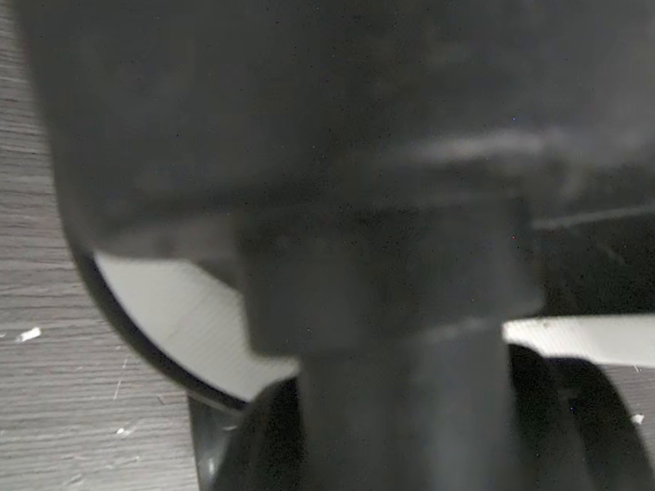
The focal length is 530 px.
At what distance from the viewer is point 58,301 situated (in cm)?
22.5

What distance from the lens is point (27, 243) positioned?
0.223 m

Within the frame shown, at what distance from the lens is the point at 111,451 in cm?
22.8

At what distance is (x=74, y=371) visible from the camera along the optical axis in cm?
22.6

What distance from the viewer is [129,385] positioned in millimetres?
230

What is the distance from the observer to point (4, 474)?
0.219 meters

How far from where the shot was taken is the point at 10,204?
0.728ft

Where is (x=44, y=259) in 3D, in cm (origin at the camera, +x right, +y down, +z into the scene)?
(-10.2, 0.4, 22.4)

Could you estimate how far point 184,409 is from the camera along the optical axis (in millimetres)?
236

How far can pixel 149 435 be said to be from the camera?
0.761 feet
